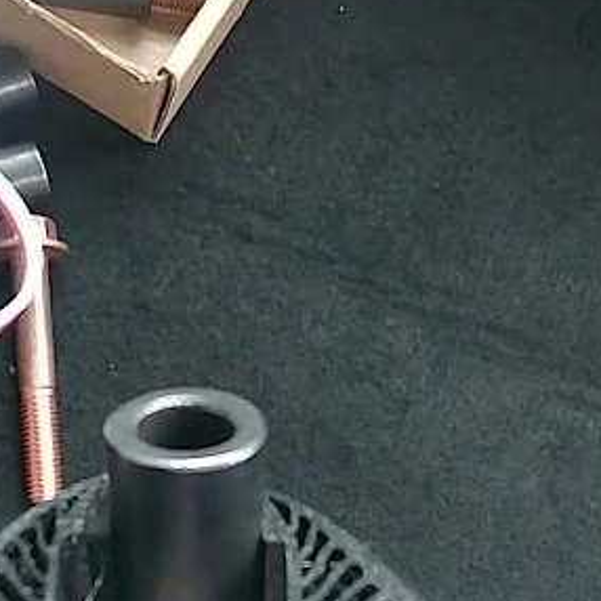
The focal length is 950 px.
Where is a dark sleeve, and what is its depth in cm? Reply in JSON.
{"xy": [183, 576], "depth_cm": 11.9}
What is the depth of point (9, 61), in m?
0.283
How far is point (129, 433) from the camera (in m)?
0.120
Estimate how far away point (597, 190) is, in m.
0.330
